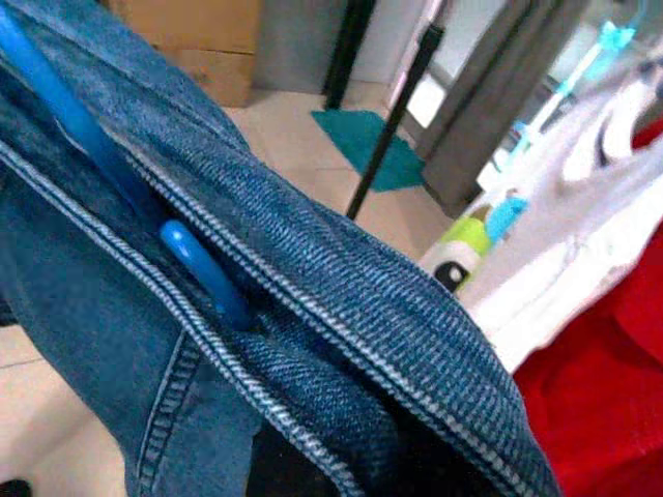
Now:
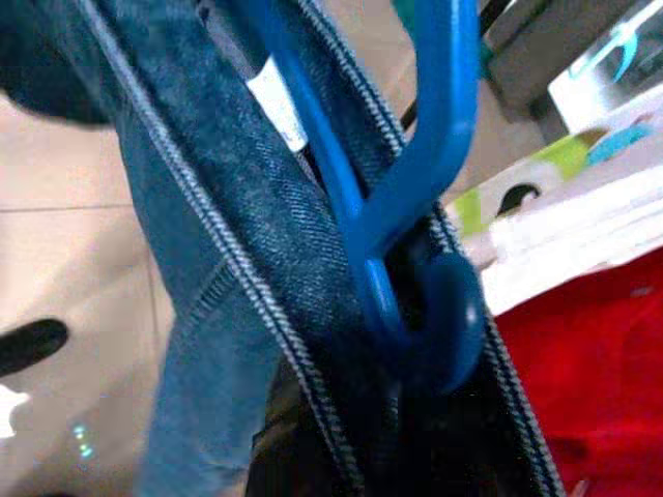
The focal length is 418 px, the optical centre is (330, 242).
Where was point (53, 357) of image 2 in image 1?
out of view
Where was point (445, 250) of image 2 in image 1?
moved
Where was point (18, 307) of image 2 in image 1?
out of view
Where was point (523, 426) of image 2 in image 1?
on the gripper
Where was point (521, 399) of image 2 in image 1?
on the gripper
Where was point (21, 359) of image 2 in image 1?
out of view
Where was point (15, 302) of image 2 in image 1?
out of view
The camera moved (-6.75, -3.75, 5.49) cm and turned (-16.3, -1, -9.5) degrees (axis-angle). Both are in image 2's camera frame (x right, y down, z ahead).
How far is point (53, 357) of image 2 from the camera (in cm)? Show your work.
Match in image 1: out of view, so can't triangulate
Estimated depth ≈ 67.9 cm
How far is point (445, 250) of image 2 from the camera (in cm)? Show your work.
Match in image 1: it moved, so can't triangulate
Estimated depth ≈ 6.6 cm
